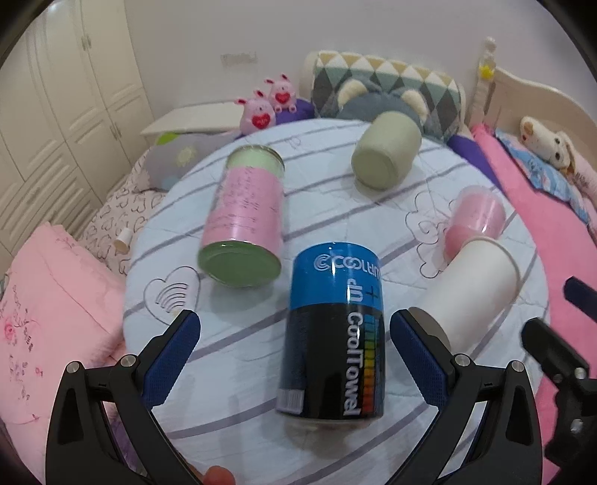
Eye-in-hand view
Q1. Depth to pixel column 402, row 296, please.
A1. The camera sees pixel column 402, row 296 at a depth of 18.5 cm.

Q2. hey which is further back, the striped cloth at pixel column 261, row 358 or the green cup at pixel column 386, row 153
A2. Of the striped cloth at pixel column 261, row 358 and the green cup at pixel column 386, row 153, the one sitting further away is the green cup.

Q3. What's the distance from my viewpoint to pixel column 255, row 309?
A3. The image puts pixel column 255, row 309 at a depth of 18.4 cm.

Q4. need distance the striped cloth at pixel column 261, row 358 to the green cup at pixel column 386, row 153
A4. Measured in 3D, the distance from the striped cloth at pixel column 261, row 358 to the green cup at pixel column 386, row 153 is 23.8 cm.

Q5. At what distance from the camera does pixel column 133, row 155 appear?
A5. The camera depth at pixel column 133, row 155 is 144.1 cm.

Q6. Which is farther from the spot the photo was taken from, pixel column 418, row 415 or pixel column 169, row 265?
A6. Of pixel column 418, row 415 and pixel column 169, row 265, the one with the larger depth is pixel column 169, row 265.

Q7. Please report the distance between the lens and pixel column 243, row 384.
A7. Relative to the camera, pixel column 243, row 384 sits at a depth of 14.6 cm.

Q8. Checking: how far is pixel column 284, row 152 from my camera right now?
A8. In camera coordinates, pixel column 284, row 152 has a depth of 32.8 cm.

